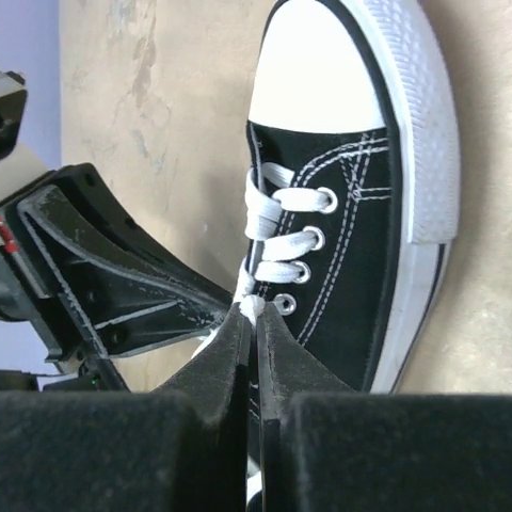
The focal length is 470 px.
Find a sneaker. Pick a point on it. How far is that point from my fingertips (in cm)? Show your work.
Where the fingertips would meet: pixel (254, 311), depth ≈ 15.0 cm
Sneaker: pixel (352, 127), depth ≈ 14.8 cm
Forward = object depth - fingertip depth = 14.8 - 15.0 = -0.2 cm
Right of the fingertips ≈ 3.1 cm
Down from the fingertips ≈ -5.9 cm
Straight-line distance = √(forward² + right² + down²) = √((-0.2)² + 3.1² + (-5.9)²) = 6.7 cm
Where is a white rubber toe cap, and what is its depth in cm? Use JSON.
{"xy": [315, 95], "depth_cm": 15.6}
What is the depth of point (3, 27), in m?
0.579
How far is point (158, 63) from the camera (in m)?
0.340
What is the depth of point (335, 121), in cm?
15.2
